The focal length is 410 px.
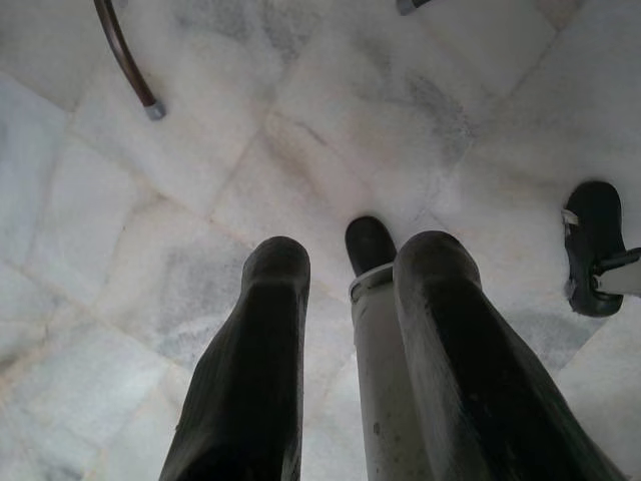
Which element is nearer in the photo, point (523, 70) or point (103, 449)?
point (523, 70)

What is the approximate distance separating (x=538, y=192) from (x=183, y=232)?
1.744 feet

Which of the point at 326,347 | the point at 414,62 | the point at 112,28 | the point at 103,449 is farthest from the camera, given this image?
the point at 103,449

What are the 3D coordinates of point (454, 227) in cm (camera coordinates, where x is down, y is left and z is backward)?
(-1.9, -19.2, -60.6)

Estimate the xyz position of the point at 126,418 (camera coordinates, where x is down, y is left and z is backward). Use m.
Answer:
(0.306, 0.340, -0.707)

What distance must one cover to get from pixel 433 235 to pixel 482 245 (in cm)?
54.6

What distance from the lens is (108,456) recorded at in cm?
72.3

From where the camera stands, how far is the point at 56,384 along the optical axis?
712mm

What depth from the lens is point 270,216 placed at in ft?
2.056

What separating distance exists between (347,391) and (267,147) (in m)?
0.397

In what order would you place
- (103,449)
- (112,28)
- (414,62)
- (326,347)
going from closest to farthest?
(112,28) → (414,62) → (326,347) → (103,449)

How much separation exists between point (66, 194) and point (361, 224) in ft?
1.545

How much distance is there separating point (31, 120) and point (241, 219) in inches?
14.44

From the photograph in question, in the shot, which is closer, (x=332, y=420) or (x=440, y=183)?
(x=440, y=183)

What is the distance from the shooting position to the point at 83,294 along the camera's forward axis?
678mm

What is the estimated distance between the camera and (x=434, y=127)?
1.923ft

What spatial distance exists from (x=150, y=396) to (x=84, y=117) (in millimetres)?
464

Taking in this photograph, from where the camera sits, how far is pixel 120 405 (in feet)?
2.309

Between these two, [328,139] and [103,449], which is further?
[103,449]

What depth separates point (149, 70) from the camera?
60.8 centimetres

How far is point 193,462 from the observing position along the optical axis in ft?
0.234

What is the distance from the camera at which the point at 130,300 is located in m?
0.670

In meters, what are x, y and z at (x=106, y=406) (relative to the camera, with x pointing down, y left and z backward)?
(0.285, 0.375, -0.708)
